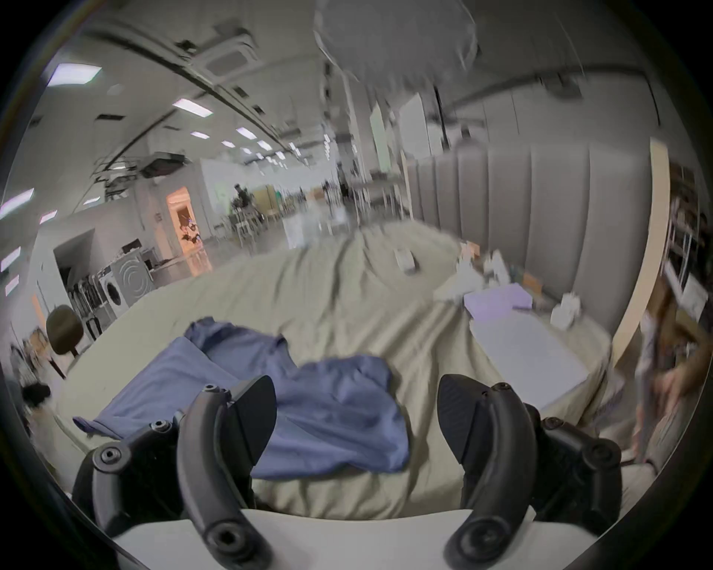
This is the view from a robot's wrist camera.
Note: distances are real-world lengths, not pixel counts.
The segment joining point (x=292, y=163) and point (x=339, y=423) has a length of 8.221 meters.
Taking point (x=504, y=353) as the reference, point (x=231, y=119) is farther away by 4.701 meters.
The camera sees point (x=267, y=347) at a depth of 0.418 meters.
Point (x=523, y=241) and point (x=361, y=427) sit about 0.581 meters from each other.
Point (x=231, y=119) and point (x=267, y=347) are 8.615 meters apart.
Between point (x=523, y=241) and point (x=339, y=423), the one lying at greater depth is point (x=523, y=241).
